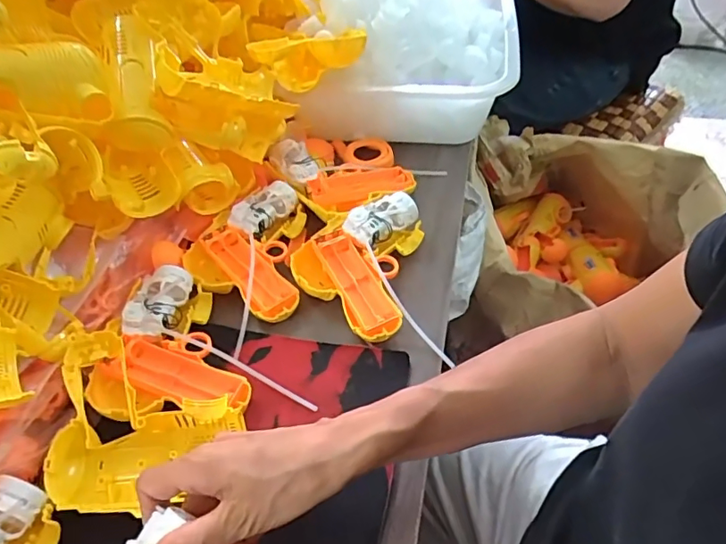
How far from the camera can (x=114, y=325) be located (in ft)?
1.437

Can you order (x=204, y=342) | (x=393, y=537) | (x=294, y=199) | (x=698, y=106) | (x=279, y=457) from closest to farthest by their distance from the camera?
(x=279, y=457), (x=393, y=537), (x=204, y=342), (x=294, y=199), (x=698, y=106)

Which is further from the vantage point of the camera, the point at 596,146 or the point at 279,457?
the point at 596,146

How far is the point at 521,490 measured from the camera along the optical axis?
49.2 centimetres

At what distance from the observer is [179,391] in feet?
1.348

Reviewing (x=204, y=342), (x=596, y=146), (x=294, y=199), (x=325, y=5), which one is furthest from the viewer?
(x=596, y=146)

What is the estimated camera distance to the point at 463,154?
2.052 feet

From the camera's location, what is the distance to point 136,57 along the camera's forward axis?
468 mm

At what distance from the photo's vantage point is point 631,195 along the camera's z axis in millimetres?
830

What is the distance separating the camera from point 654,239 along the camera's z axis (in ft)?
2.758

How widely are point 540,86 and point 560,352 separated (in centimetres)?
80.7

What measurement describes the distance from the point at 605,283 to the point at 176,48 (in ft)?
2.224

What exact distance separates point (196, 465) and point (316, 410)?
0.416 feet

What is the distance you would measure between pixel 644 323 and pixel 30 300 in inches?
17.36

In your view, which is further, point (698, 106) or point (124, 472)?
point (698, 106)

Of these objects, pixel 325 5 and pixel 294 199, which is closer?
pixel 294 199

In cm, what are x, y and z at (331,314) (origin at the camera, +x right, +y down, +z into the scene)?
(-2.8, 3.8, 47.4)

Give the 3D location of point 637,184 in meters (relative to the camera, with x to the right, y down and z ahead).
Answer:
(0.416, -0.133, 0.801)

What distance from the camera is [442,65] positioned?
616 mm

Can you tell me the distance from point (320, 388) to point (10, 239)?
0.876 feet

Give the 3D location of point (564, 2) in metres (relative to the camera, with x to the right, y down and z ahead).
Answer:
(0.321, -0.429, 0.838)

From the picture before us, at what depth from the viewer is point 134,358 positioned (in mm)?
424

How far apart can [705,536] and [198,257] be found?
0.435 meters
